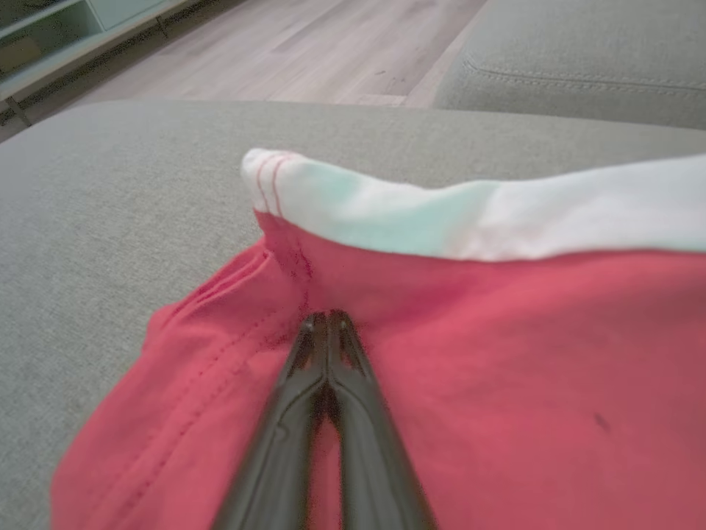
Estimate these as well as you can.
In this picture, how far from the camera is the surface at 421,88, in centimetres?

Its depth is about 109.3 centimetres.

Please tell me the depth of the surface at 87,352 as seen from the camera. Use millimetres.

About 125 millimetres.

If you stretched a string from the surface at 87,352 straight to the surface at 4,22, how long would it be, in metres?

Just about 2.046 metres.

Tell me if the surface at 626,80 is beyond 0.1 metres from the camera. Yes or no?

Yes

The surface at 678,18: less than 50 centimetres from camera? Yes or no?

Yes

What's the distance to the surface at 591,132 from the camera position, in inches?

Approximately 7.8 inches.

